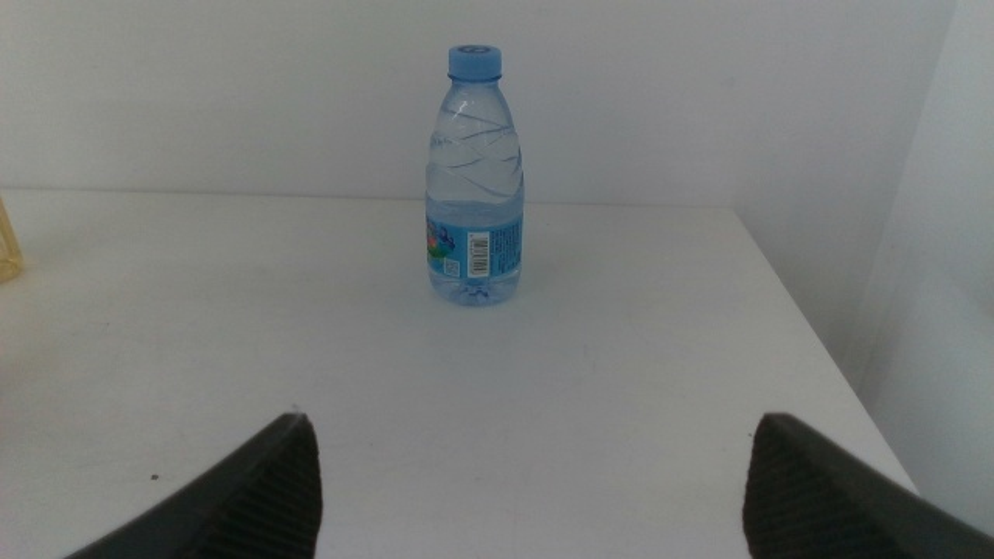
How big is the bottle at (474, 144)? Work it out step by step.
Actual span: about 16.6 cm
Edges: (474, 45), (474, 305)
Span in pixels = 305 - 45 = 260 px
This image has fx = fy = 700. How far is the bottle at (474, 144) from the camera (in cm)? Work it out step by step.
Distance = focal length * actual span / span in pixels = 700 * 16.6 / 260 = 44.7 cm
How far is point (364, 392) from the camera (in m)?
0.394
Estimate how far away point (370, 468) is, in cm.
34.2
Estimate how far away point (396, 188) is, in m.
0.636
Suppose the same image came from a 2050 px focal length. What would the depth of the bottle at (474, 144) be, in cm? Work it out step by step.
Distance = focal length * actual span / span in pixels = 2050 * 16.6 / 260 = 130.9 cm
